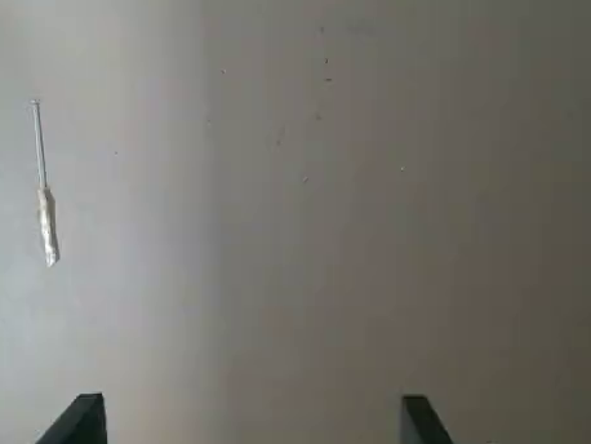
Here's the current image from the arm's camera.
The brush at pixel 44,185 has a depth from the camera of 58.8 centimeters.
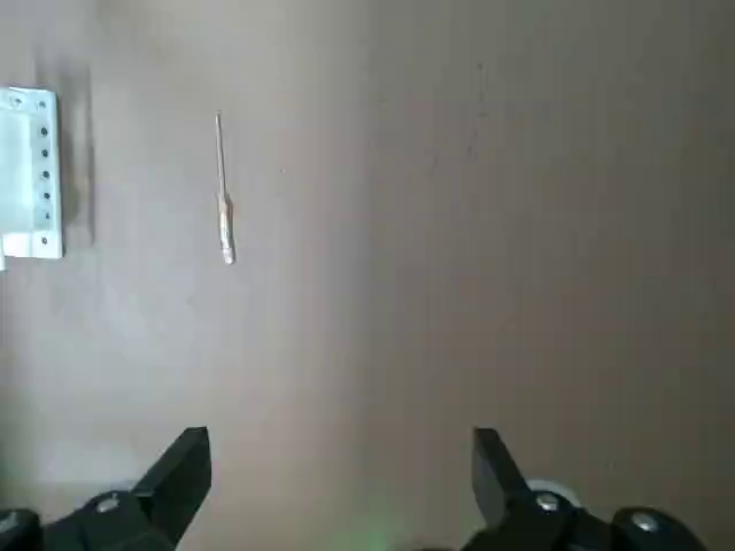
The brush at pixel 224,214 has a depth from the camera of 58.2 centimeters.
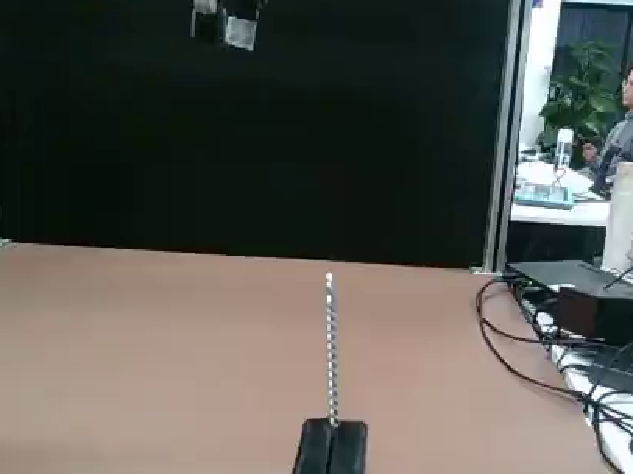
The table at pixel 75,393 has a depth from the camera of 81.1 centimeters.
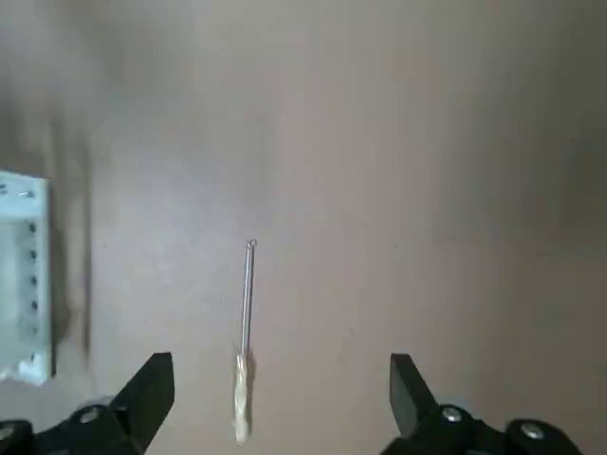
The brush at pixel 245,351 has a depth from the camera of 33.1 centimeters.
